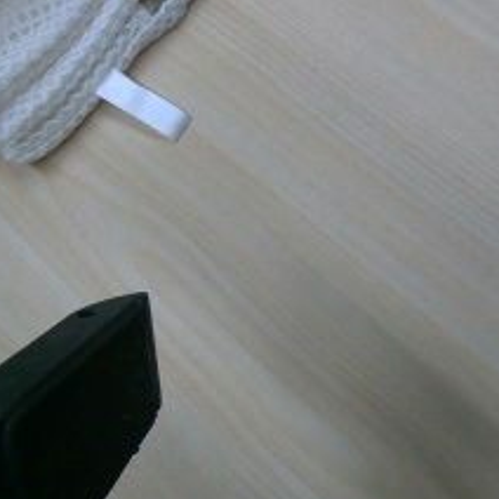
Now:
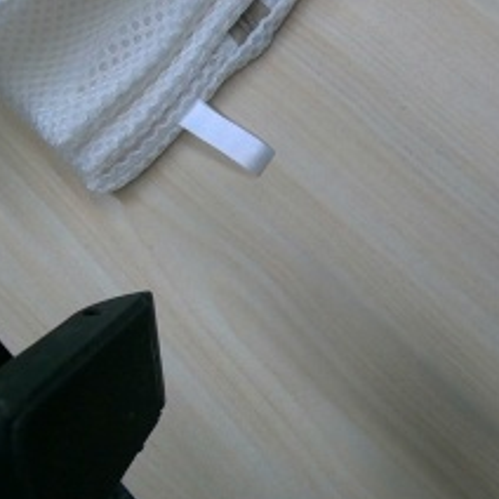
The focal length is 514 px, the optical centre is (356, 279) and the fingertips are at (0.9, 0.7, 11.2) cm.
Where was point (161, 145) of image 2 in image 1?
[78, 115]
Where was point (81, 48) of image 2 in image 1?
out of view
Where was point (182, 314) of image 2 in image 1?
[106, 280]
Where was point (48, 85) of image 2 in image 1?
out of view
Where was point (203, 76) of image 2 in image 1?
[117, 45]
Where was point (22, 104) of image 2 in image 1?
out of view
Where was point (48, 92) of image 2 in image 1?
out of view
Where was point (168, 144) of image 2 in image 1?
[86, 114]
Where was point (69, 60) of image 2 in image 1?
out of view
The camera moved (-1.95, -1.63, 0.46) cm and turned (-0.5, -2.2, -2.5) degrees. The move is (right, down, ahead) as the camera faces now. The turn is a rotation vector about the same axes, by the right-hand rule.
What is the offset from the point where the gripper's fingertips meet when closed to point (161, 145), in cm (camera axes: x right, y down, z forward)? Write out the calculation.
Same point in image 1: (78, 115)
Lens distortion: small
With the camera's turn undone = (78, 115) rotated by (0.5, 2.2, 2.5) degrees = (110, 102)
Disparity in x = 110 - 161 = -51 px
Pixels from centre = 110 - 356 = -246 px
Depth = (focal length * move right - pixels from centre * move ahead) / disparity = (514 * (-1.95) - (-246) * 0.46) / (-51) = (-1002.3 - (-113.16)) / (-51) = -889.14 / (-51) = 17.4 cm
Right of the camera = (x - centre x) * depth / focal length = (161 - 356) * 17.4 / 514 = -6.6 cm
Down from the camera = (y - centre y) * depth / focal length = (145 - 279) * 17.4 / 514 = -4.5 cm
From the fingertips = (right, down, depth) - fingertips = (-6.6, -4.5, 17.4) - (0.9, 0.7, 11.2) = (-7.5, -5.2, 6.2) cm
Between the fingers? no
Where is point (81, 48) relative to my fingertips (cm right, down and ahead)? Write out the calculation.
Same point in image 1: out of view, so can't triangulate
Depth ≈ 16.0 cm
Right of the camera ≈ -8.7 cm
Down from the camera ≈ -7.3 cm
From the fingertips = (right, down, depth) - fingertips = (-8.7, -7.3, 16.0) - (0.9, 0.7, 11.2) = (-9.6, -8.0, 4.8) cm
Between the fingers? no
